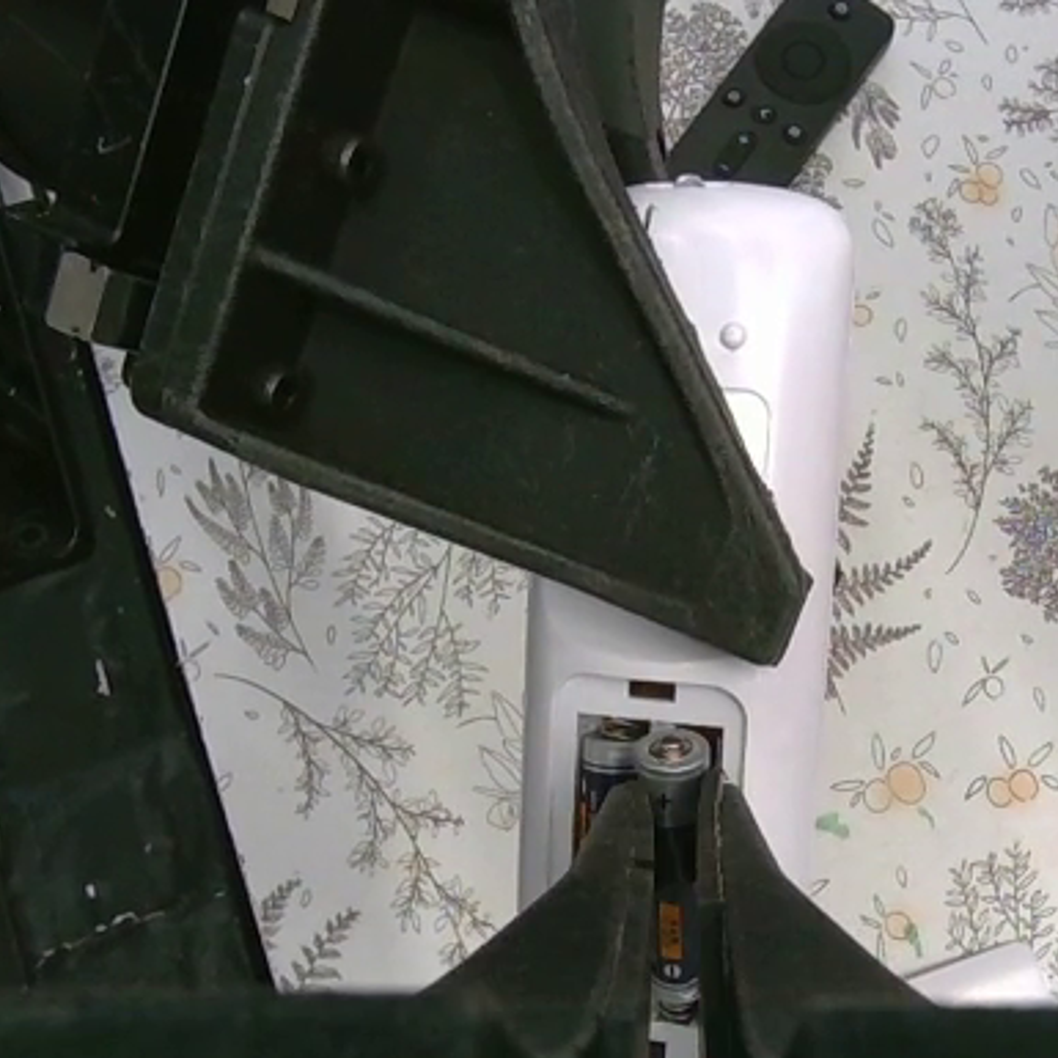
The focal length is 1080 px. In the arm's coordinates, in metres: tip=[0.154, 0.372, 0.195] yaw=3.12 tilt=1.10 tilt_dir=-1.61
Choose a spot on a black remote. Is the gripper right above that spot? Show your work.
Black remote: at (814, 53)
Going straight down, the gripper lands at: (680, 810)
Gap right in the picture ≈ 0.049 m
Gap up in the picture ≈ 0.271 m
Picture right, in the arm's axes = (cos(yaw), sin(yaw)) = (cos(3.12), sin(3.12)) = (-1.000, 0.022)
Picture up, in the arm's axes = (-sin(yaw), cos(yaw)) = (-0.022, -1.000)
Move = gap right × picture right + gap up × picture up = 0.049 × (-1.000, 0.022) + 0.271 × (-0.022, -1.000) = (-0.055, -0.270) m
Goal = tip + move = (0.154, 0.372) + (-0.055, -0.270) = (0.099, 0.102) m
Length of the move = √((-0.055)² + (-0.270)²) = 0.276 m
Lined up (within 0.02 m)? 0.276 ≥ 0.02, so no
